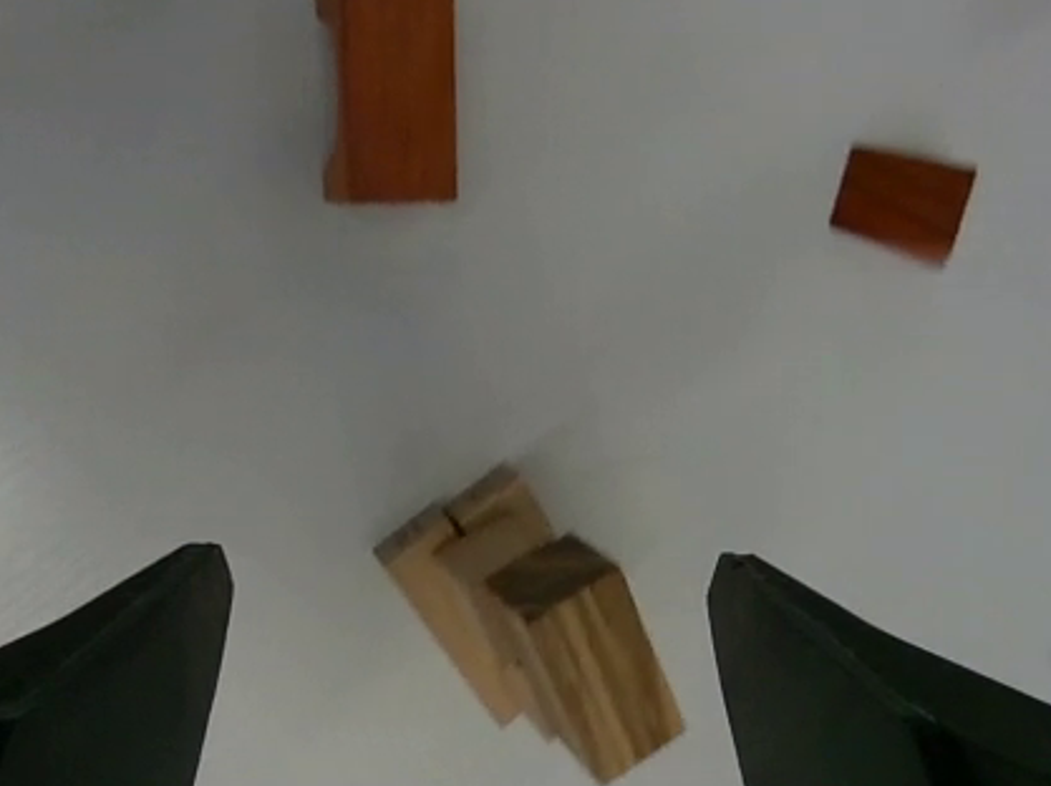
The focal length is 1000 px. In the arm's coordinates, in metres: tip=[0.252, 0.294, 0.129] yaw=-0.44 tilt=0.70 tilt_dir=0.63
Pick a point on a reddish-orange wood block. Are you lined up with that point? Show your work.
Reddish-orange wood block: pixel (384, 6)
Spot straight below the gripper: (266, 399)
Offset right in the image: about 0.029 m
Offset up in the image: about 0.102 m
Image right, in the arm's axes = (cos(yaw), sin(yaw)) = (cos(-0.44), sin(-0.44)) = (0.905, -0.426)
Image up, in the arm's axes = (-sin(yaw), cos(yaw)) = (0.426, 0.905)
Move = offset right * image right + offset up * image up = 0.029 * (0.905, -0.426) + 0.102 * (0.426, 0.905) = (0.070, 0.080) m
New position = tip + move = (0.252, 0.294) + (0.070, 0.080) = (0.322, 0.374) m
Distance to move = sqrt(0.070^2 + 0.080^2) = 0.106 m
Lined up (within 0.02 m)? 0.106 >= 0.02, so no
